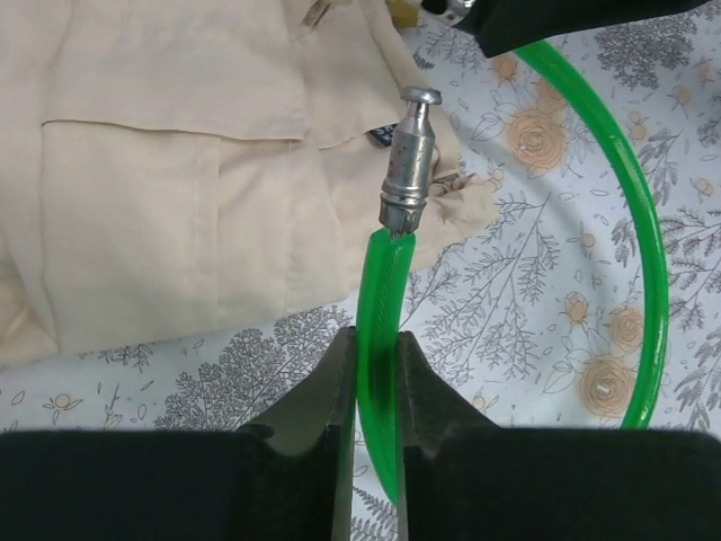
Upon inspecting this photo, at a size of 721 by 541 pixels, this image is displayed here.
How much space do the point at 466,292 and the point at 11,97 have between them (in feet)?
0.847

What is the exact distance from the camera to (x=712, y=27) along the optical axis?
347mm

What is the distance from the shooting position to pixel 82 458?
0.033 metres

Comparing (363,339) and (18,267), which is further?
(18,267)

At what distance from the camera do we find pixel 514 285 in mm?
312

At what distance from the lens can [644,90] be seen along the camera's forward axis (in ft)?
1.103

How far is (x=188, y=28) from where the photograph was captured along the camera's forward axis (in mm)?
259

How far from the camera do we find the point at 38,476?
3.3 centimetres

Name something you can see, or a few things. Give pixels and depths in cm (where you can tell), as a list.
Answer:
- green cable [381, 282]
- folded beige garment [131, 169]: 23.0 cm

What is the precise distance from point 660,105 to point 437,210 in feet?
0.654

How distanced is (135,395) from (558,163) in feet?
1.000

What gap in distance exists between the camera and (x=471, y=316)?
30.7cm

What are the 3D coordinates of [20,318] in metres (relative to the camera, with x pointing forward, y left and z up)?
(0.250, 0.170, -0.024)

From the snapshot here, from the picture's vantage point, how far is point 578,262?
1.041ft

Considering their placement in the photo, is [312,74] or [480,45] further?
[312,74]

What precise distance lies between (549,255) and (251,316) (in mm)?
194

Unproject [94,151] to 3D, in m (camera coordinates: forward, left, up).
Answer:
(0.228, 0.122, 0.054)
